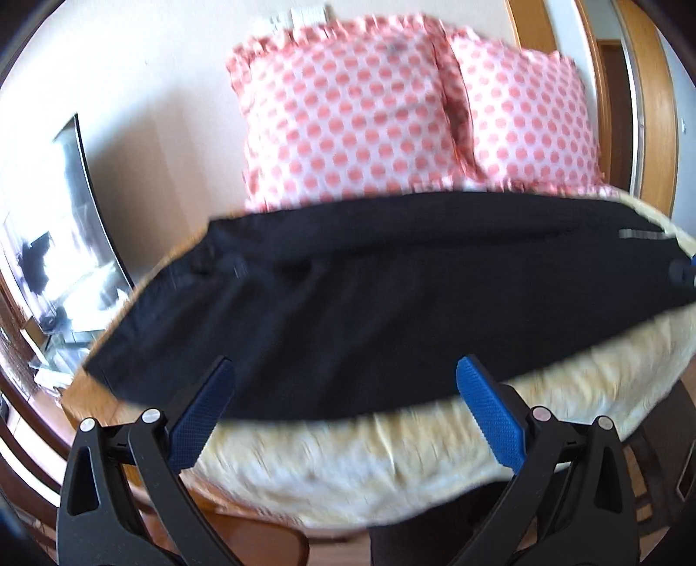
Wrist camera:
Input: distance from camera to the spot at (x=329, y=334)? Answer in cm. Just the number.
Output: 20.6
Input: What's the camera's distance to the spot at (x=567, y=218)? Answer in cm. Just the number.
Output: 27.0
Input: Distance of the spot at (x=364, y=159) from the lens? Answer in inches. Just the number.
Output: 18.5
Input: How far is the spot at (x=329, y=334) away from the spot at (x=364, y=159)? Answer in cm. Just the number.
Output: 38.8
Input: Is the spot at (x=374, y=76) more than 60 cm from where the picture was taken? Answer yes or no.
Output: no
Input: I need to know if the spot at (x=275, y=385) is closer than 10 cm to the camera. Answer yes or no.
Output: no
